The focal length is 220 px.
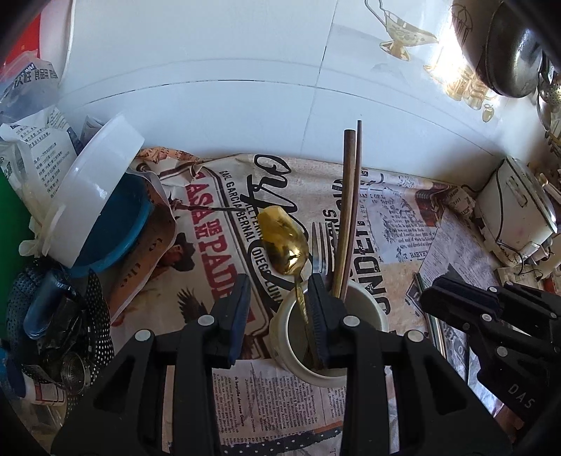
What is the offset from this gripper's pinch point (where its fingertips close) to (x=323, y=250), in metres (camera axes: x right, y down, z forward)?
(0.060, -0.001, 0.165)

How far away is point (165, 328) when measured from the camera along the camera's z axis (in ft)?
0.66

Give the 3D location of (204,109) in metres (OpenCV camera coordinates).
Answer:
(-0.102, -0.154, 0.243)

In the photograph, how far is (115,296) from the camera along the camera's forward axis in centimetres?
18.3

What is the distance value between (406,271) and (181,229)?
34.4 centimetres

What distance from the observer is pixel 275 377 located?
0.19 metres

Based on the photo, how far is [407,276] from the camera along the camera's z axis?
11.30 inches

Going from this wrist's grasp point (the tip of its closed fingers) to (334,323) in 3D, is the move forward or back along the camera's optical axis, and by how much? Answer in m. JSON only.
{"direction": "back", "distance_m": 0.053}

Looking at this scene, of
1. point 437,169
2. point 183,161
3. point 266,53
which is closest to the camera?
point 266,53

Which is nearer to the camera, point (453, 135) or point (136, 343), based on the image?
point (136, 343)

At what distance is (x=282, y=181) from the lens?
1.130ft

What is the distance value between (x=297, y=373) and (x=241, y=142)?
0.29 metres

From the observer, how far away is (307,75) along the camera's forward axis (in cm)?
22.3

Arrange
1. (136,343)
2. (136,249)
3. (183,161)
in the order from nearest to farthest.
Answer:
(136,343) → (136,249) → (183,161)

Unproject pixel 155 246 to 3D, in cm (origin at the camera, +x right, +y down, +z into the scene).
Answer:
(-15.3, 2.5, 23.1)

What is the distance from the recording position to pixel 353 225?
149 millimetres

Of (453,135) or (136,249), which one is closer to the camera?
(136,249)

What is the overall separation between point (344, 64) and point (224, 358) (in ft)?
1.01

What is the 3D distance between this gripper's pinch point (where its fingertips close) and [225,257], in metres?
0.15

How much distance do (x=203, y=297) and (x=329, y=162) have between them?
0.839 feet

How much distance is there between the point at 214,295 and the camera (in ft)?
0.77

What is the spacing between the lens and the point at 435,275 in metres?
0.29

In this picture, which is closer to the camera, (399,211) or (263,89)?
(263,89)

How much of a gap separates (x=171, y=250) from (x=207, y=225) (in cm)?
6.3

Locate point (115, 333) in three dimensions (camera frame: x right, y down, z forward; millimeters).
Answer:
(-200, 130, 178)

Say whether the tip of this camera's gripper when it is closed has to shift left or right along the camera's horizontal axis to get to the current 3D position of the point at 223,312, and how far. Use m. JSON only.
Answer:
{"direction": "left", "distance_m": 0.024}

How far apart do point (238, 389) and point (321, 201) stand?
0.974 ft
